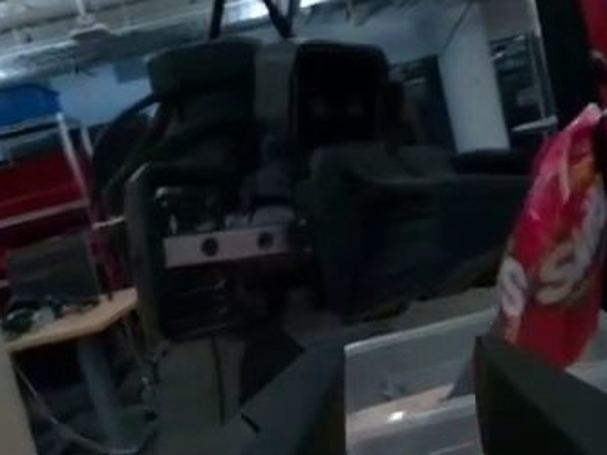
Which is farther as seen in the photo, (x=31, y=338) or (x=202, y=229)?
(x=31, y=338)

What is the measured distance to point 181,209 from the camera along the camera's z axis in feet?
0.659

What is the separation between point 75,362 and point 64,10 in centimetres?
252.3

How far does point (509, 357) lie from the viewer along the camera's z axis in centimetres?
9.0

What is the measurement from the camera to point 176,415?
3022 mm

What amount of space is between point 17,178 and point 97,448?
158.8cm

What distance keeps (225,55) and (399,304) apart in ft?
0.520

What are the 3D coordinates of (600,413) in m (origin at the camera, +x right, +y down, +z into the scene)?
(0.036, 0.023, 0.069)

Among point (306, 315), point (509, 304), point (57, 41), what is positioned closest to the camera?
point (509, 304)

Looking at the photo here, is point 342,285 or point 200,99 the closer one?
point 342,285

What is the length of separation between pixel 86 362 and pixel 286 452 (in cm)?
304.3

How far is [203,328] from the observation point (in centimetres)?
19.8

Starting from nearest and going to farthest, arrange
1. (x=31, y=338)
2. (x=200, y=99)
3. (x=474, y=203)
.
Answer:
(x=474, y=203), (x=200, y=99), (x=31, y=338)

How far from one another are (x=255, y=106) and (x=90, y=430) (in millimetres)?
3016

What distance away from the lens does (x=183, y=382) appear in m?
3.473

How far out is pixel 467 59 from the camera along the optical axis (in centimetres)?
450.4

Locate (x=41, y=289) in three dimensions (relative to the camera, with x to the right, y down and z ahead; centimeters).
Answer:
(-126.2, 30.4, 294.0)

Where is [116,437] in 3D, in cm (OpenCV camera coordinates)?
(-89.2, 100.8, 284.3)

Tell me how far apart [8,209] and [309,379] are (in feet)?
11.915

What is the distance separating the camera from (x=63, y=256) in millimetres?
2985

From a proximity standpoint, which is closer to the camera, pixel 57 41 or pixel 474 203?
pixel 474 203

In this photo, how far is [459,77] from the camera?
4511mm

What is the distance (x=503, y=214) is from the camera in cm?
17.4
